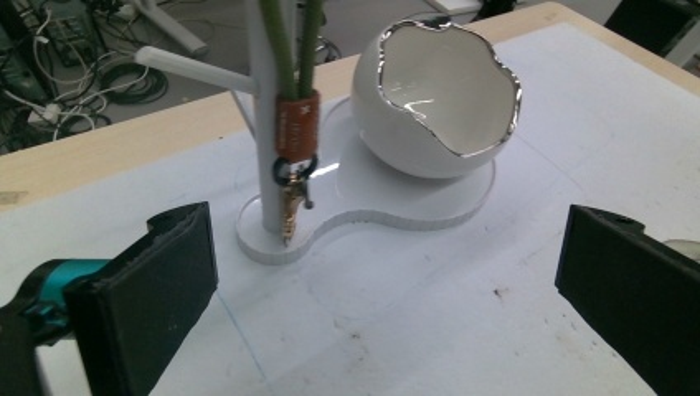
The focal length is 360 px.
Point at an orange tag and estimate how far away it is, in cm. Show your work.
Pixel: (297, 111)
Edges: (276, 127), (317, 127)
Apparent span = 317 − 276 = 41 px
Actual span ≈ 2.0 cm
Depth = focal length × actual span / apparent span = 360 × 2.0 / 41 = 17.6 cm
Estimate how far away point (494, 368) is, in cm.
23.8
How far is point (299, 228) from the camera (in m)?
0.27
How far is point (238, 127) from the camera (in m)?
0.36
